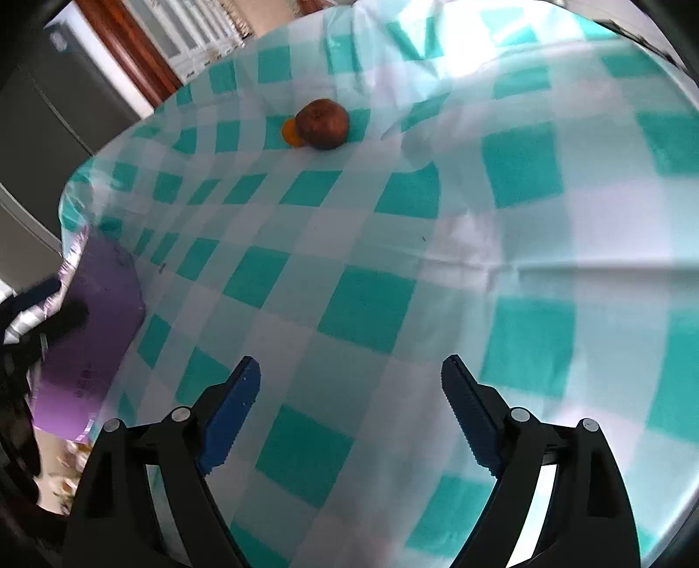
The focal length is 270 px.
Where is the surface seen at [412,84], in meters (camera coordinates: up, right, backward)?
(0.237, 0.070, -0.239)

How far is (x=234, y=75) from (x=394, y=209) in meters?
0.350

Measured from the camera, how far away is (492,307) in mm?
153

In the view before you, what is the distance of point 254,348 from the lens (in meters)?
0.197

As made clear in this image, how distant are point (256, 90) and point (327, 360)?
0.387 metres

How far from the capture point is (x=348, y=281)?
0.199 metres

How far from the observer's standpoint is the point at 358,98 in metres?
0.279

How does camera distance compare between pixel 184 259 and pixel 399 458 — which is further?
pixel 184 259

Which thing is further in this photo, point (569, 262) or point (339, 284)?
point (339, 284)

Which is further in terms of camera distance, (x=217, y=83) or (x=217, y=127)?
(x=217, y=127)

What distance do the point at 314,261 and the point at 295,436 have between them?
135 millimetres

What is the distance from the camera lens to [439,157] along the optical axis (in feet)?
0.668

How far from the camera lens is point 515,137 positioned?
0.134 metres

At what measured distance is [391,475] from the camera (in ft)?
0.418

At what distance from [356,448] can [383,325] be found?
0.081 meters

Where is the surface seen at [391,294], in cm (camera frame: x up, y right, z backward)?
(-0.3, 2.7, -18.3)

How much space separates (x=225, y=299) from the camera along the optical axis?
23.2 cm
